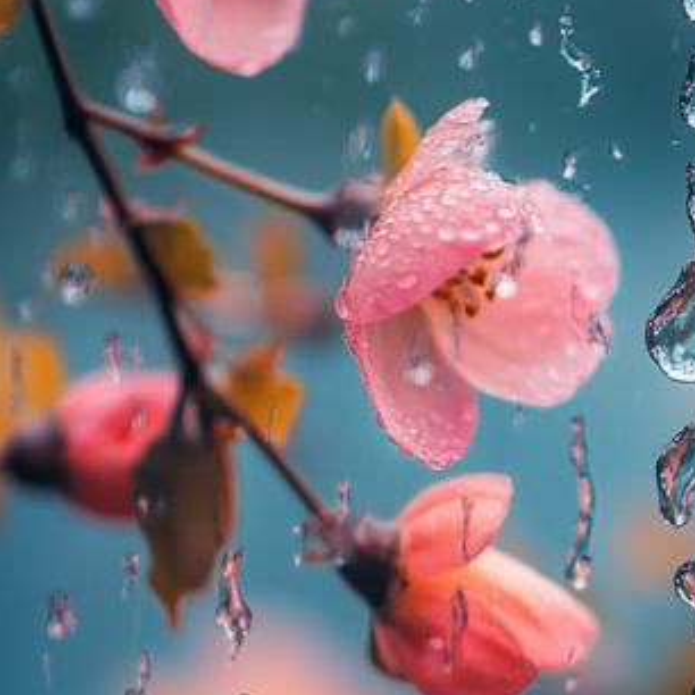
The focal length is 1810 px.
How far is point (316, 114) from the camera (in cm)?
14.6
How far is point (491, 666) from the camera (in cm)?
14.4
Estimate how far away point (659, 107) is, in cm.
14.3
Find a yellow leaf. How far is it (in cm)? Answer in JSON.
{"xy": [185, 512], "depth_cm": 14.9}
